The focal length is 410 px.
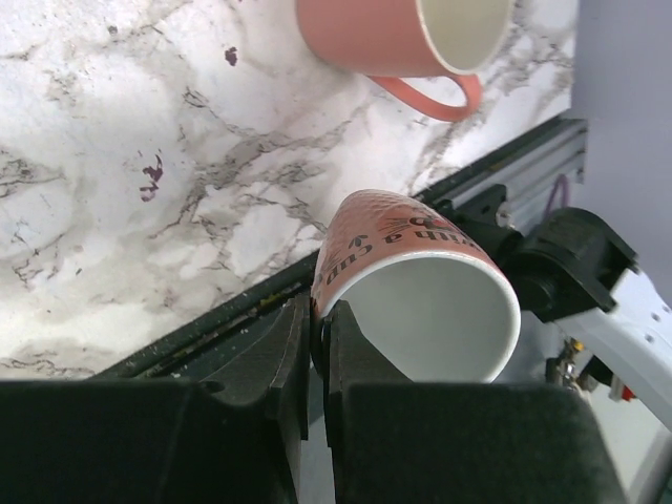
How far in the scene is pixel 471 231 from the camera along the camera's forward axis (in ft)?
1.28

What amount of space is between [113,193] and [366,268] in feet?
0.52

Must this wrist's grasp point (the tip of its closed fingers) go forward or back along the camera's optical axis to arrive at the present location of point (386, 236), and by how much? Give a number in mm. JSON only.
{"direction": "back", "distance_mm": 19}

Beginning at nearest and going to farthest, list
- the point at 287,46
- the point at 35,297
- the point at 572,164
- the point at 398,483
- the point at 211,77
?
1. the point at 398,483
2. the point at 35,297
3. the point at 211,77
4. the point at 287,46
5. the point at 572,164

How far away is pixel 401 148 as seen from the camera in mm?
344

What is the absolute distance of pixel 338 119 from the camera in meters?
0.29

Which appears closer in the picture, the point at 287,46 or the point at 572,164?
the point at 287,46

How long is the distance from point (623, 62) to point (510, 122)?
189mm

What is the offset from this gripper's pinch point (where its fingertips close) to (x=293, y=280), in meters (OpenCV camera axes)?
(-0.028, -0.001, 0.164)

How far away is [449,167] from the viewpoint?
0.40 metres

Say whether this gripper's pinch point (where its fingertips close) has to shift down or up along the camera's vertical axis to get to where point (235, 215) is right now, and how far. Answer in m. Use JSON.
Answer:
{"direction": "up", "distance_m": 0.045}

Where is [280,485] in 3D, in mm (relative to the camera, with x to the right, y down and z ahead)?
(-10, 40, 71)

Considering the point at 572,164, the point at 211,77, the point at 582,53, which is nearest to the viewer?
the point at 211,77

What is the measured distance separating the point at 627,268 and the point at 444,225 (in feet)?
0.88

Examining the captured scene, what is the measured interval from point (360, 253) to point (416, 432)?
0.10 m

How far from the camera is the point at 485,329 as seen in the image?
14.5 centimetres

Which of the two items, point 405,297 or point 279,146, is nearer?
point 405,297

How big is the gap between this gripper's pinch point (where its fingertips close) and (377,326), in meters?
0.04

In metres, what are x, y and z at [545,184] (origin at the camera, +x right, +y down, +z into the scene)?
(0.272, -0.096, 0.541)

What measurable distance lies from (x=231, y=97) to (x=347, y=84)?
0.09m

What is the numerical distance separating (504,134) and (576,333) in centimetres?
22.6

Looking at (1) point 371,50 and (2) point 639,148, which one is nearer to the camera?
(1) point 371,50

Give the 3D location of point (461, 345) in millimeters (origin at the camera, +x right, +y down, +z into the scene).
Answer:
(45, 33, 153)

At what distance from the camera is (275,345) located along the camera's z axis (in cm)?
9.7

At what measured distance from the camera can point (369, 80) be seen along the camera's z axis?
301mm

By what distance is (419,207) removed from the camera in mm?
158

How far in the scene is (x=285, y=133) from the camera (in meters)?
0.27
